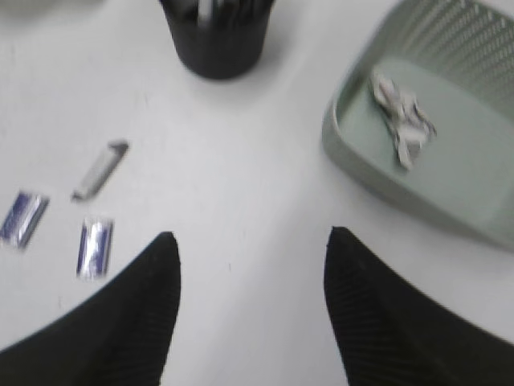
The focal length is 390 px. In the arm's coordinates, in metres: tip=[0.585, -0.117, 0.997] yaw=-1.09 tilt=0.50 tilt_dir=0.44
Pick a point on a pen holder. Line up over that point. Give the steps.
Pen holder: at (214, 51)
Going straight down, the gripper lands at: (245, 226)
Error right in the picture ≈ -0.022 m
Error up in the picture ≈ 0.131 m
Picture right, in the arm's axes = (cos(yaw), sin(yaw)) = (cos(-1.09), sin(-1.09)) = (0.462, -0.887)
Picture up, in the arm's axes = (-sin(yaw), cos(yaw)) = (0.887, 0.462)
Move = error right × picture right + error up × picture up = -0.022 × (0.462, -0.887) + 0.131 × (0.887, 0.462) = (0.106, 0.080) m
Goal = tip + move = (0.585, -0.117) + (0.106, 0.080) = (0.691, -0.037) m
Distance to move = √(0.106² + 0.080²) = 0.133 m
Lined up before the move (within 0.02 m)? 0.133 ≥ 0.02, so no
